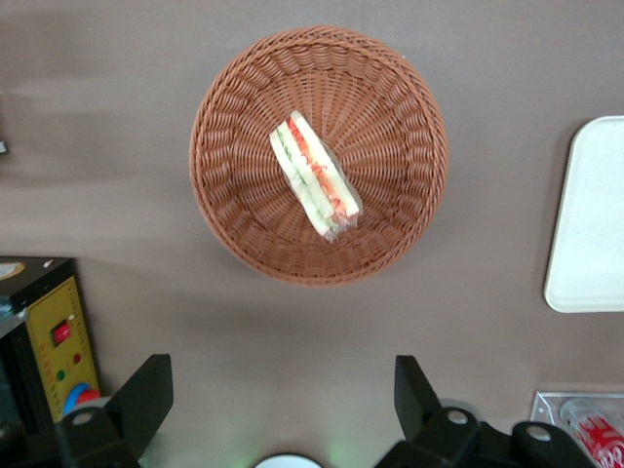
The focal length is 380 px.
nearer of the round red-brown woven basket at pixel x=400, y=88 and the point at x=129, y=263 = The round red-brown woven basket at pixel x=400, y=88.
nearer of the point at x=351, y=452 and the point at x=522, y=210 = The point at x=522, y=210.
nearer of the point at x=352, y=144 and the point at x=522, y=443 = The point at x=522, y=443.
depth reading for the point at x=593, y=167 = 0.473 meters.
estimated depth of the point at x=39, y=154 = 0.488 meters.
Euclidean the point at x=522, y=210–the round red-brown woven basket at pixel x=400, y=88 = 0.238 meters.
